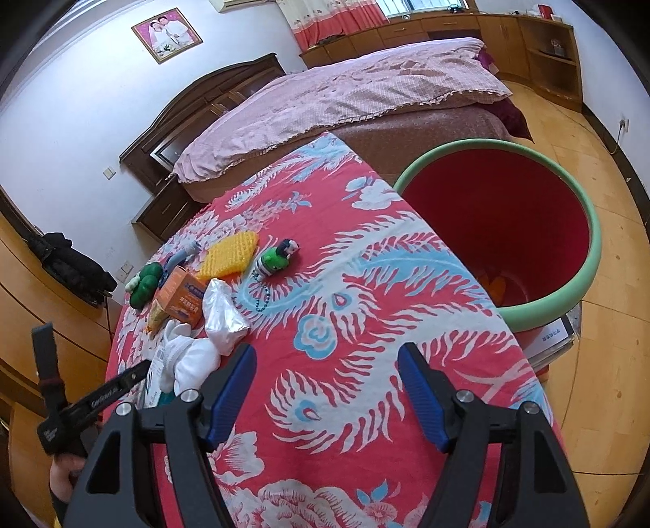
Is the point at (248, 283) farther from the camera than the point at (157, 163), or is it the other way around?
point at (157, 163)

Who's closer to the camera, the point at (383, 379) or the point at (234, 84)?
point at (383, 379)

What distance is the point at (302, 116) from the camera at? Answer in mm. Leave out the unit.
778

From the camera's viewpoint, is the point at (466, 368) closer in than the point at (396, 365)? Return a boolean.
True

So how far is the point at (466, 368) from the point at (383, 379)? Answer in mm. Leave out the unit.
49

